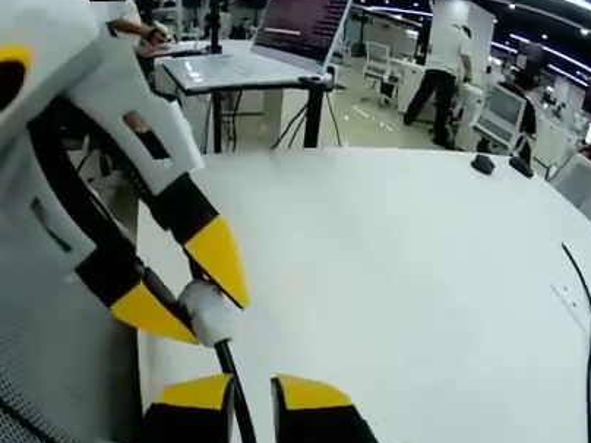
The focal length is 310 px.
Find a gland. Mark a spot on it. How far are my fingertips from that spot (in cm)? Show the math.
Where the fingertips would meet: at (266, 383), depth ≈ 12.5 cm
Gland: at (206, 312), depth ≈ 13.4 cm
Forward = object depth − fingertip depth = 13.4 − 12.5 = 0.9 cm
Right of the fingertips ≈ -2.6 cm
Down from the fingertips ≈ -3.1 cm
Total distance = √(forward² + right² + down²) = √(0.9² + (-2.6)² + (-3.1)²) = 4.1 cm
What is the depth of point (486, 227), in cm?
42.5
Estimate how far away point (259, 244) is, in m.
0.36
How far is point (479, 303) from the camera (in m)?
0.30
